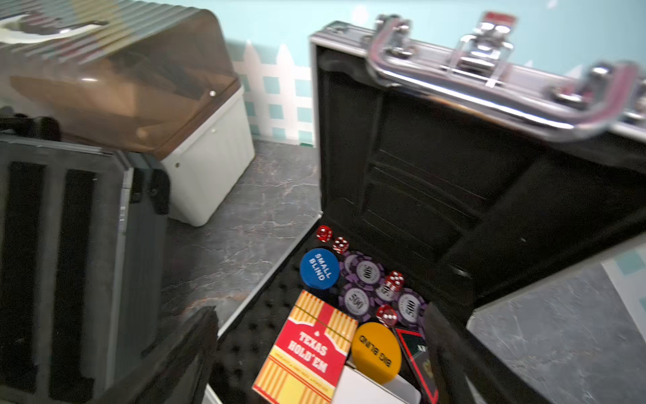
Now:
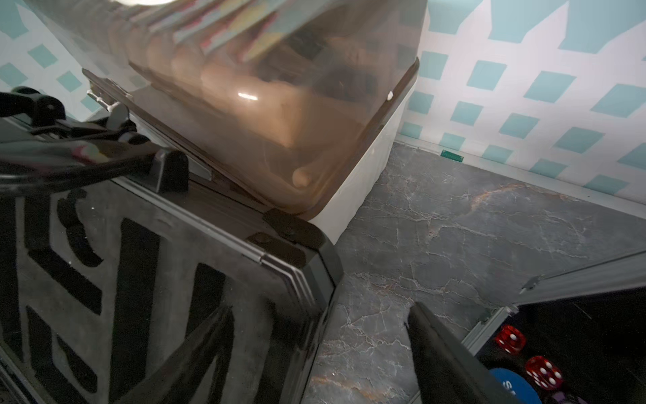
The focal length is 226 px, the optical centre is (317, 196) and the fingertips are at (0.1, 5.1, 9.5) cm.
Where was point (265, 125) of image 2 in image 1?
[109, 100]
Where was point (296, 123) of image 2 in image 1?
[129, 98]
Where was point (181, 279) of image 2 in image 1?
[57, 182]
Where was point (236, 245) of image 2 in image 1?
[85, 149]
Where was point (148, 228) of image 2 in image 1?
[31, 162]
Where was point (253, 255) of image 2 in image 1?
[95, 151]
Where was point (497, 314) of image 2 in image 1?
[315, 221]
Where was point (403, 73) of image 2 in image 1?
[227, 83]
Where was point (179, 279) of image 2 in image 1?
[56, 182]
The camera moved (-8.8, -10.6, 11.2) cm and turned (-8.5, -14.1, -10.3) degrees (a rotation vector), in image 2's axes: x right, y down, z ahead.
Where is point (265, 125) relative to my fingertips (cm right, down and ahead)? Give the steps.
In image 1: (109, 100)
Lens distortion: small, but non-square pixels can throw off triangulation
Depth ≈ 10.2 cm
Right of the camera ≈ -2.3 cm
Down from the camera ≈ -2.9 cm
Offset = (right, down, depth) − fingertips = (-2.3, -2.9, 10.2) − (0.1, 5.1, 9.5) = (-2.4, -8.0, 0.7) cm
Would the fingertips close on that exact spot? no
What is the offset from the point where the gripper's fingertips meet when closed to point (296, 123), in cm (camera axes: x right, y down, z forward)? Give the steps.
In image 1: (129, 98)
Lens distortion: small
With the camera's turn undone = (129, 98) rotated by (8.5, 14.1, 10.3) degrees = (218, 47)
Parallax in x = 218 − 296 = -78 px
Pixels from centre = 218 − 317 = -99 px
Depth = (focal length × move right − pixels from centre × move ahead) / parallax = (226 × (-8.8) − (-99) × 11.2) / (-78) = (-1988.8 − (-1108.8)) / (-78) = -880 / (-78) = 11.3 cm
Right of the camera ≈ -1.1 cm
Down from the camera ≈ -3.4 cm
Offset = (right, down, depth) − fingertips = (-1.1, -3.4, 11.3) − (0.1, 5.1, 9.5) = (-1.2, -8.5, 1.8) cm
Would the fingertips close on that exact spot? no
